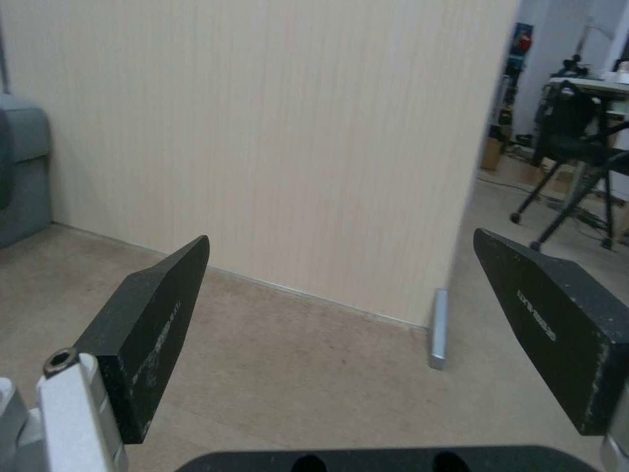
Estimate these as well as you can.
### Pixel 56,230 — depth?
102.0 cm

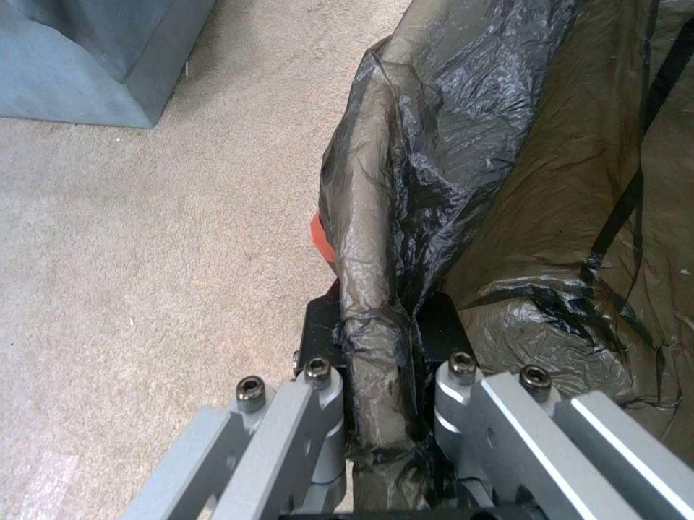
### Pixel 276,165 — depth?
46.0 cm

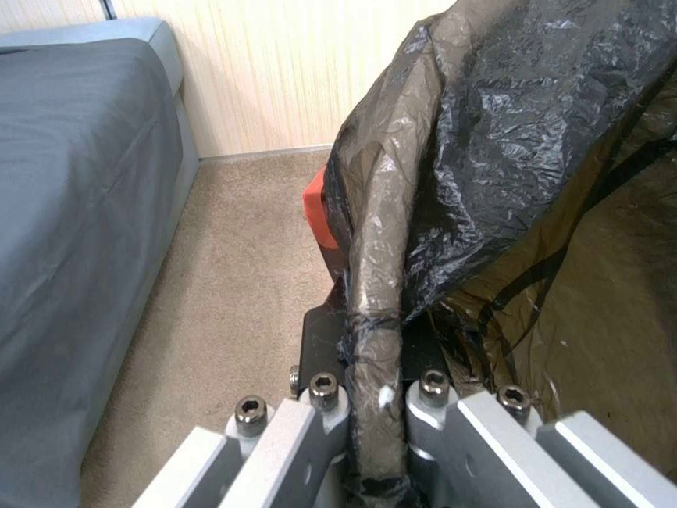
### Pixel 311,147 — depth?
102.1 cm

